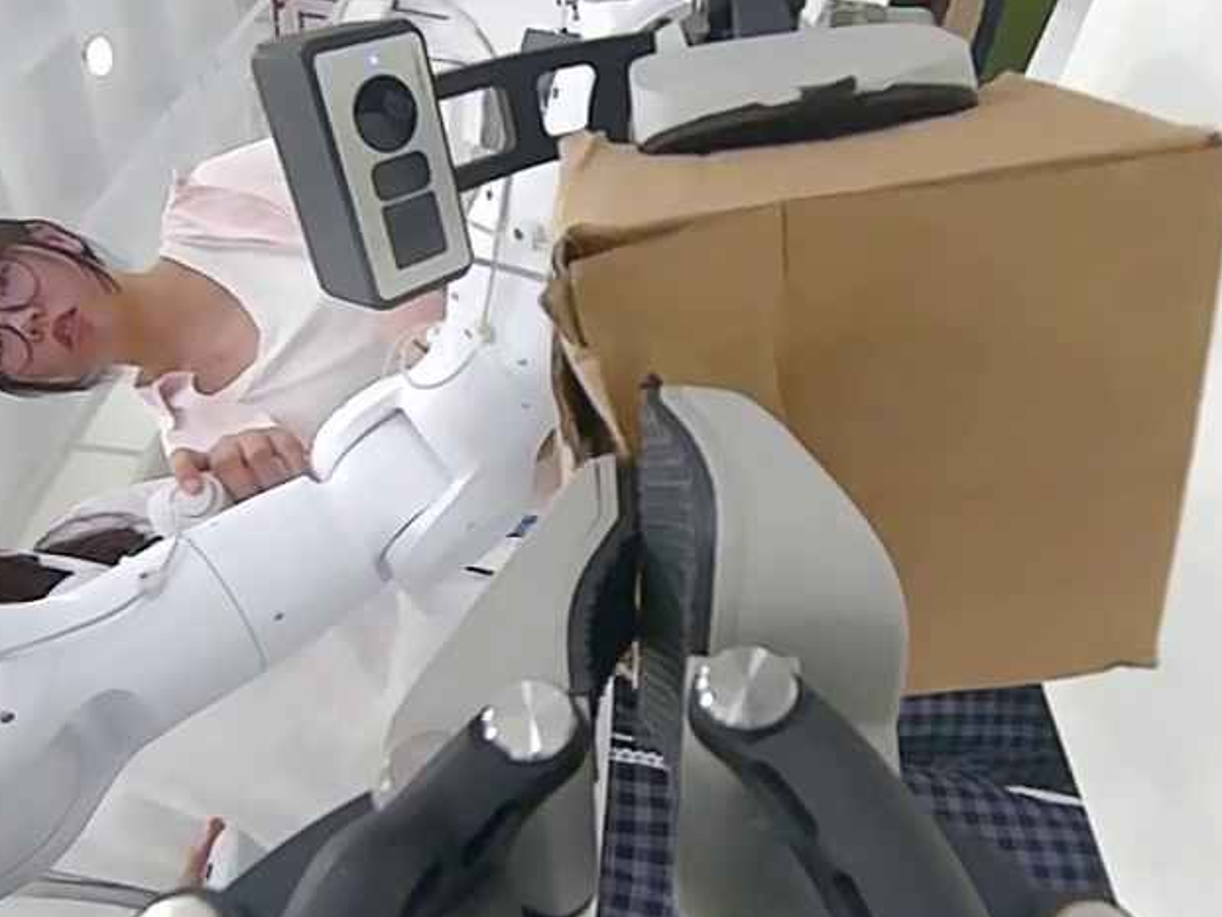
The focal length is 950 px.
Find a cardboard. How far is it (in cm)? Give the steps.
Position in the image: (977, 307)
Edge pixels: (557, 326), (1194, 417)
Span in the image = √((1194 − 557)² + (417 − 326)²) = 643 px
Physical span ≈ 9.8 cm
Depth = focal length × physical span / span in the image = 950 × 9.8 / 643 = 14.5 cm
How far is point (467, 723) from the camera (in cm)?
8.6
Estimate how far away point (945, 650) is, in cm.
16.5
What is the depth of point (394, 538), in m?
0.55
